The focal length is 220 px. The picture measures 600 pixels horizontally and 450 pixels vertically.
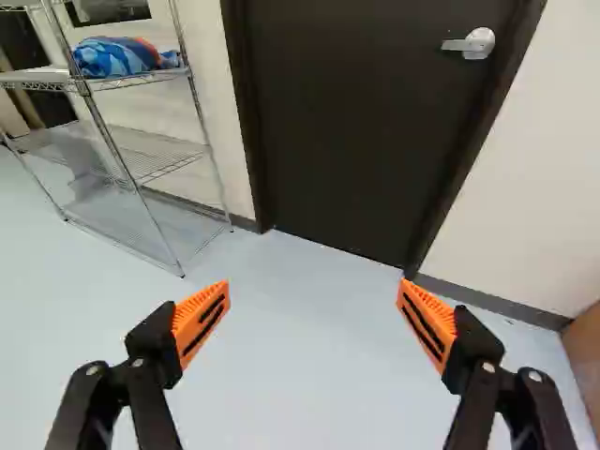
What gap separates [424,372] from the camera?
35.59 inches

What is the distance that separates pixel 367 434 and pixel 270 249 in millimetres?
968

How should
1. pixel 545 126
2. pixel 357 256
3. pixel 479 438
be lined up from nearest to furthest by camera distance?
pixel 479 438, pixel 545 126, pixel 357 256

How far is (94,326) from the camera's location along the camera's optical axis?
0.993 meters

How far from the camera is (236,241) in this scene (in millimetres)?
1446

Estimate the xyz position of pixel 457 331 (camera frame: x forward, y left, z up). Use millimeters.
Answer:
(120, -82, -52)

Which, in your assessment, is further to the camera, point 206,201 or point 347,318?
point 206,201

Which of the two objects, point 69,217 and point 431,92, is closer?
point 431,92

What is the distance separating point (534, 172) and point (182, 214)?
1.897 m

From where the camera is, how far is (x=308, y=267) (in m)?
1.283

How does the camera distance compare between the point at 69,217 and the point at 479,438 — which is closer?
the point at 479,438

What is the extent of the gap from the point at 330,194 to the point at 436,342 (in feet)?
3.678

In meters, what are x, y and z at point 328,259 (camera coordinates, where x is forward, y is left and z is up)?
(1.330, -0.125, -0.140)

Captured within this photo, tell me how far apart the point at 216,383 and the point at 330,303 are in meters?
0.586

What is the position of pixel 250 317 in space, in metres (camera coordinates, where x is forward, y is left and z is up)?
(1.059, 0.269, -0.388)

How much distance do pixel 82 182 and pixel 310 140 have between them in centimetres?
194.1

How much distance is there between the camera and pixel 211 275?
1236 mm

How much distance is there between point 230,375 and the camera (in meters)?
0.878

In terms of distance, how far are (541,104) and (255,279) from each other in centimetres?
131.0

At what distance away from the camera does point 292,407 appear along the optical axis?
0.806m

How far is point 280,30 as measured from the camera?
870 mm

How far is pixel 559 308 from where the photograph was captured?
0.983 metres

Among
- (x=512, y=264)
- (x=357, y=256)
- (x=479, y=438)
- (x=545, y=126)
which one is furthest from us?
(x=357, y=256)
